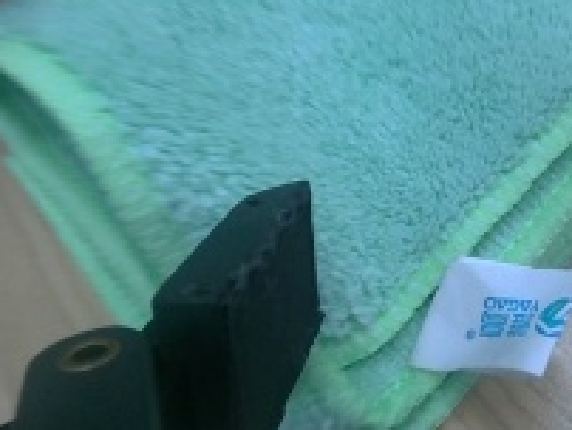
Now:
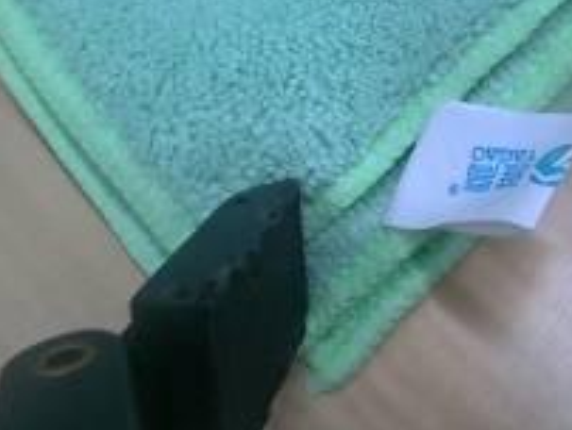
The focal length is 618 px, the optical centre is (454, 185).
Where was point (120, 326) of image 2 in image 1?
hidden
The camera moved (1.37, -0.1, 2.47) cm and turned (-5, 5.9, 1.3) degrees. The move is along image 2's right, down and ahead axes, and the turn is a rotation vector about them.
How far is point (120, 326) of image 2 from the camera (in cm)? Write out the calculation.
Same point in image 1: hidden, so can't triangulate
Depth by eye ~ 10.7 cm
